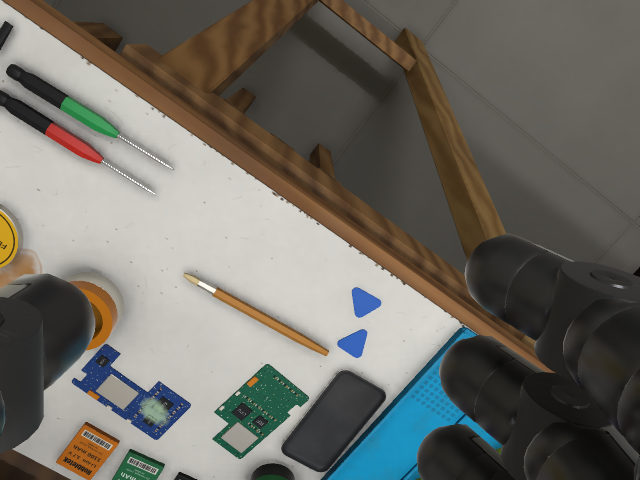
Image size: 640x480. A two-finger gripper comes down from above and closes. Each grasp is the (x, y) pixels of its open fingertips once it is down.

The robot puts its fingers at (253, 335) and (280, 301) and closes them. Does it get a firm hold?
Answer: Yes

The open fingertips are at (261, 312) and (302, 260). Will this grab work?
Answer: No

